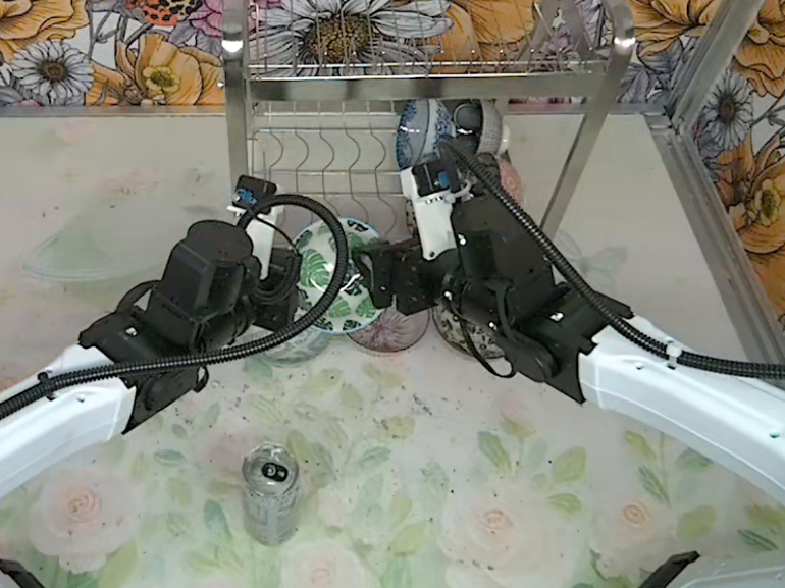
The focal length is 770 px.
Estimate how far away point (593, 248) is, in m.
1.071
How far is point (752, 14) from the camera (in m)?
1.098
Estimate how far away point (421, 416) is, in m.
0.918
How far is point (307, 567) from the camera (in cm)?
80.9
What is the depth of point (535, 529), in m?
0.840
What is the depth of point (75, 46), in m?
1.167
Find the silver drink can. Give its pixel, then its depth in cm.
(270, 471), 72.8 cm
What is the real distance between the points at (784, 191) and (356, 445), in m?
0.681
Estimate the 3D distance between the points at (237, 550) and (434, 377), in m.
0.310
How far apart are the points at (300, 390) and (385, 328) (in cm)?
13.5
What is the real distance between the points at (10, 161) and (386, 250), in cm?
66.2
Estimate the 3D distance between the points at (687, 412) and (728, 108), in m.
0.801
